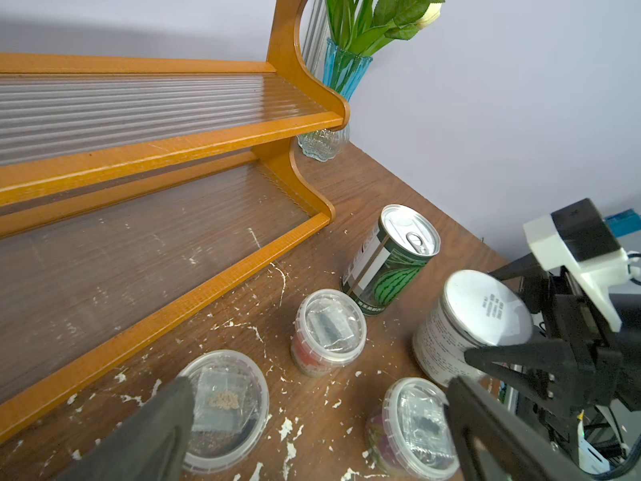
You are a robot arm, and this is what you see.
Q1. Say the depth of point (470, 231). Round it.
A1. 0.66 metres

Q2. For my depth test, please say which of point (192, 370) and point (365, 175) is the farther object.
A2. Point (365, 175)

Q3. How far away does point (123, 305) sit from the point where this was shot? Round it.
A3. 0.26 metres

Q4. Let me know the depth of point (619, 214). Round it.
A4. 0.50 metres

